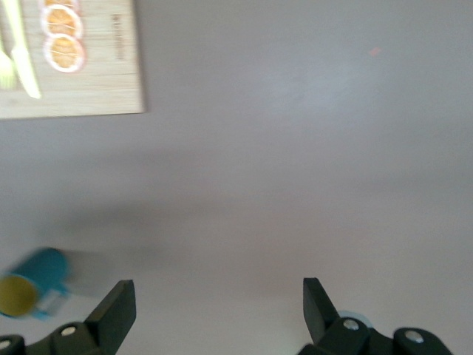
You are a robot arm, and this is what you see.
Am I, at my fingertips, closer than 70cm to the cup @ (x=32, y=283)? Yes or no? Yes
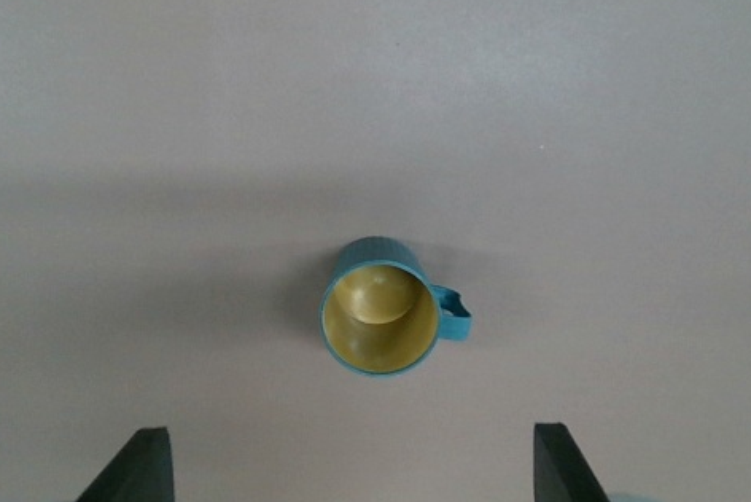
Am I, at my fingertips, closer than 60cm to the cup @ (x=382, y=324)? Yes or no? Yes
